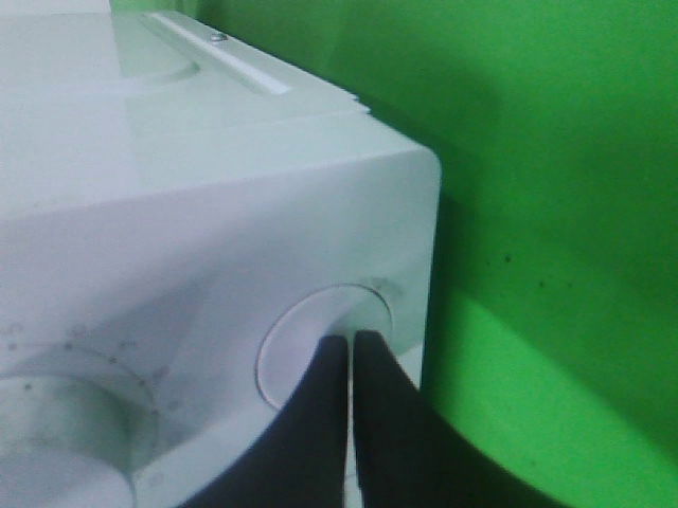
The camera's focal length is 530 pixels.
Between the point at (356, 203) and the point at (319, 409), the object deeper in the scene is the point at (356, 203).
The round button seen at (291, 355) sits 115 mm from the camera.
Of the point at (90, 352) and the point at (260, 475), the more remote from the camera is the point at (90, 352).
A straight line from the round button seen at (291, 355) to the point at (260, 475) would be 50 mm long.
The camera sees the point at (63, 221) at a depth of 83 mm.
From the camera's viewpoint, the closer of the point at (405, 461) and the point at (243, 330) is the point at (405, 461).
